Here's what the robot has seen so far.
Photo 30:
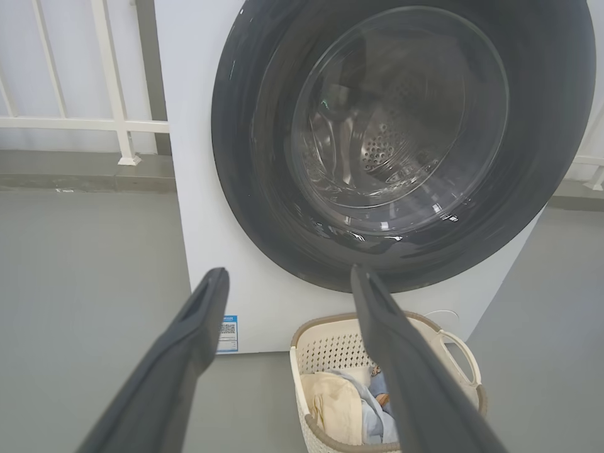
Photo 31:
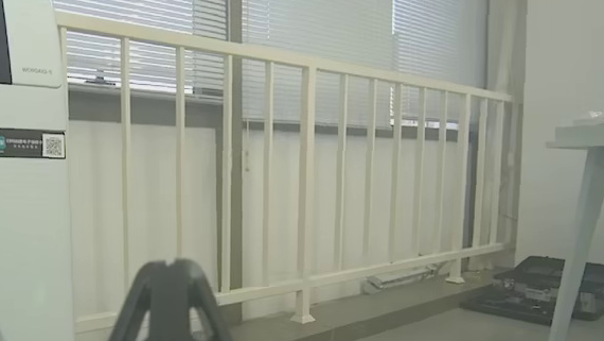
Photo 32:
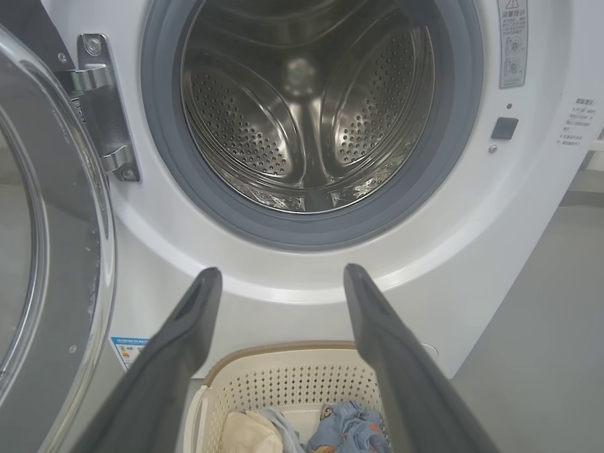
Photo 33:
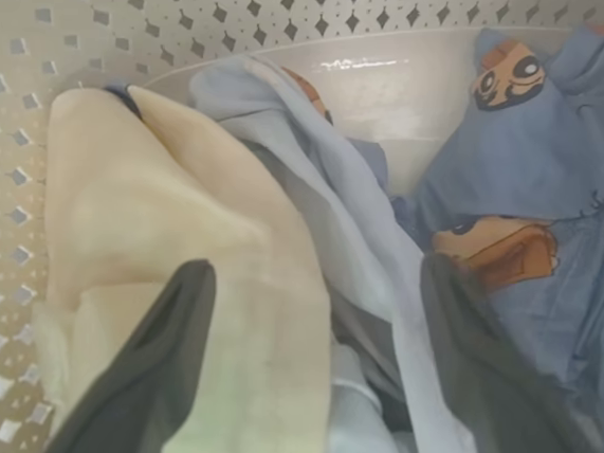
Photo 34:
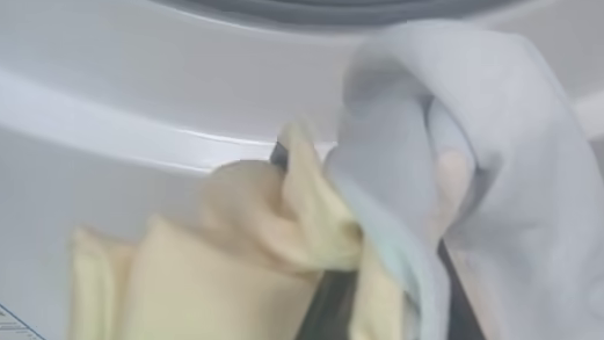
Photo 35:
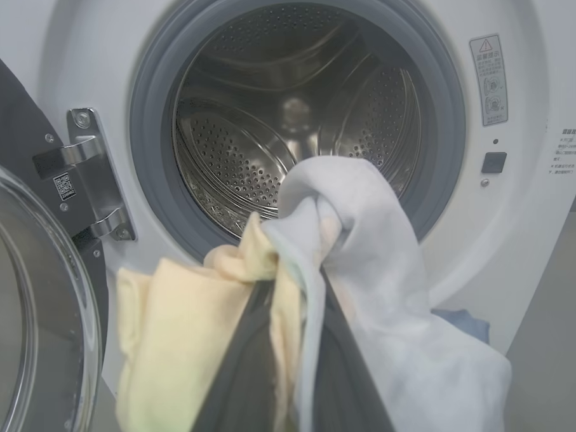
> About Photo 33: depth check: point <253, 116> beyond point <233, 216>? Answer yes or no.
Yes
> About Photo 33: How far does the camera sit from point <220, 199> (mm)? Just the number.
164
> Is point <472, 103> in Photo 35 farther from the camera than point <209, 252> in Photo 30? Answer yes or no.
No
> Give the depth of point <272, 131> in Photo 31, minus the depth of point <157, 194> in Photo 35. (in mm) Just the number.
1358
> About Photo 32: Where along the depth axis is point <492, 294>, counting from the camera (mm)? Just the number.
434
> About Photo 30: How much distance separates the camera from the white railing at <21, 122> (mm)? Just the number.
1015
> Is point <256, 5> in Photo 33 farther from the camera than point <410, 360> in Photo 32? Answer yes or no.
Yes
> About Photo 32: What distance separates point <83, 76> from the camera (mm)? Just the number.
242
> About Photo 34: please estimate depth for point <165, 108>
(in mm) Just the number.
262
